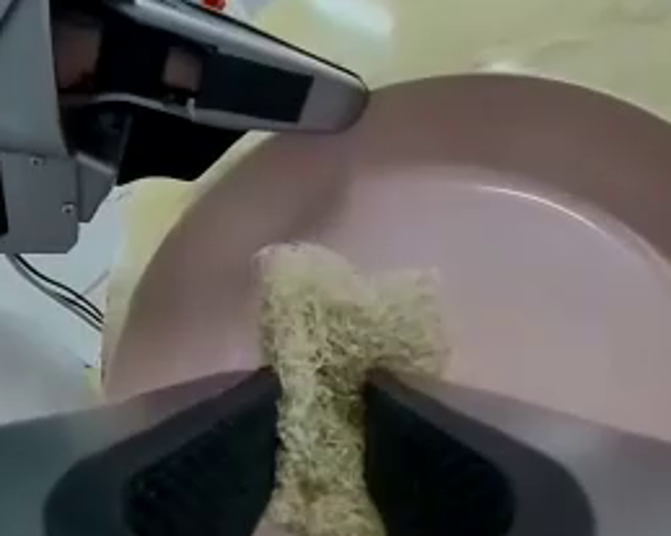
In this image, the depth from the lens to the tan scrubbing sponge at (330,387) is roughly 11.1 centimeters.
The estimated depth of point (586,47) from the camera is 17.3 centimeters.
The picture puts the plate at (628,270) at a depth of 13.9 centimeters.
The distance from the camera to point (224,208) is 17.3 centimeters.
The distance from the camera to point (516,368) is 14.1 centimeters.
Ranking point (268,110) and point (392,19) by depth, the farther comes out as point (392,19).
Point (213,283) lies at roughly 17.7 centimeters from the camera.
